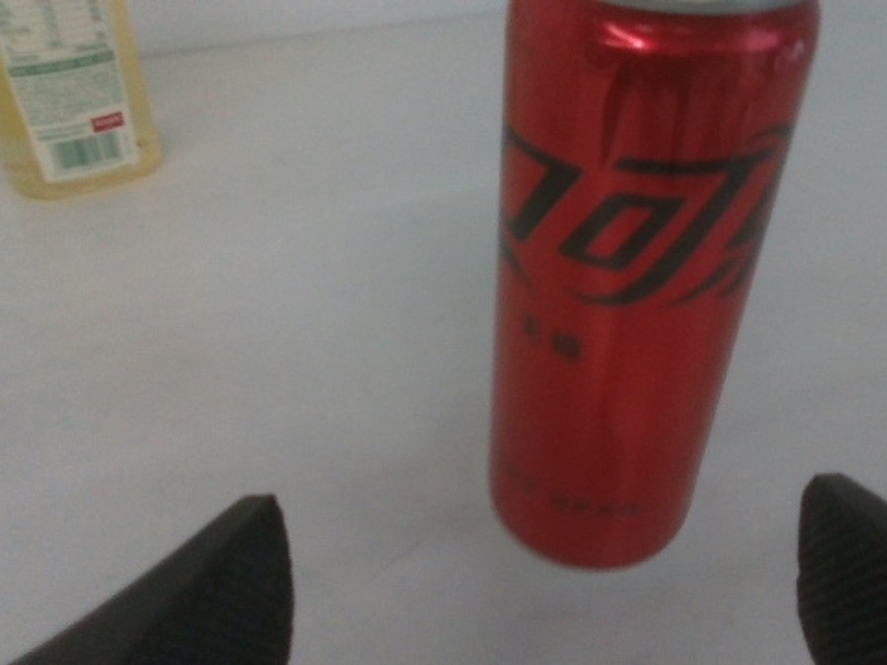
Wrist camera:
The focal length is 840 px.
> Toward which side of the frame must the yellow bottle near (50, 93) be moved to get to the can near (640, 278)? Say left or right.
Right.
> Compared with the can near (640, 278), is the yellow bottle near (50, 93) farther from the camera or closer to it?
Farther.
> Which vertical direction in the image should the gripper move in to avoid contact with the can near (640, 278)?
Down.
